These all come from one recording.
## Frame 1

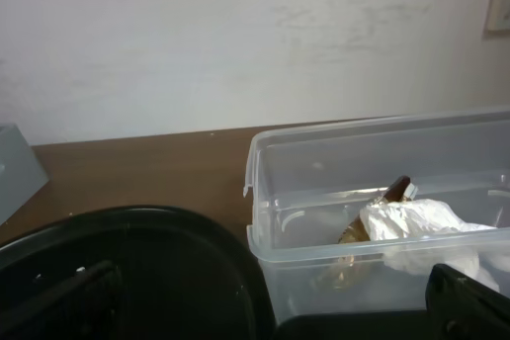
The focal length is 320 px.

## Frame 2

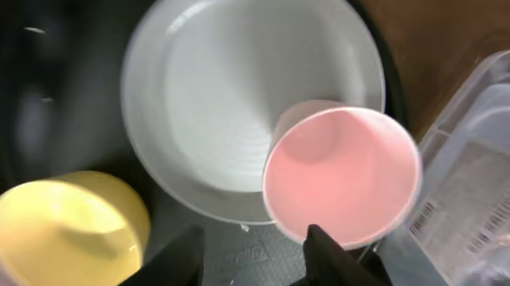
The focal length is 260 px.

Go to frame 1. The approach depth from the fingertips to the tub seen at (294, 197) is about 275 mm.
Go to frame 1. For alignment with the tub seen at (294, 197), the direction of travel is right.
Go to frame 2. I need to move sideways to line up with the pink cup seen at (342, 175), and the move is 65 mm right.
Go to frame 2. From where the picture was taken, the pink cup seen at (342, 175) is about 186 mm away.
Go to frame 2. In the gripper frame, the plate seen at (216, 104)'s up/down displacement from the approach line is 12 mm up.
